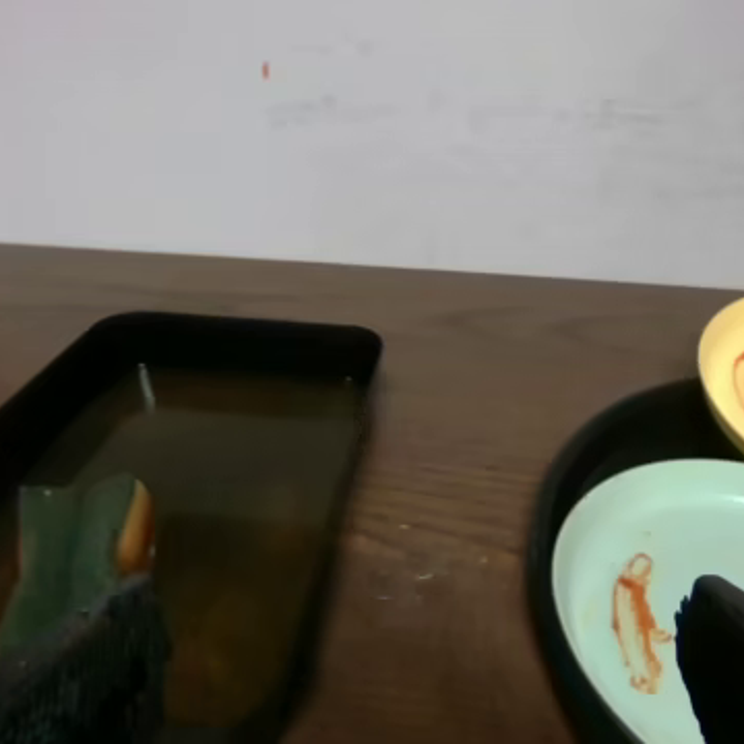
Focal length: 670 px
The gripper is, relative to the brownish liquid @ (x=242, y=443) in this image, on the right.
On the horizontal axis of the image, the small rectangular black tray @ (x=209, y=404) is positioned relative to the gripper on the left.
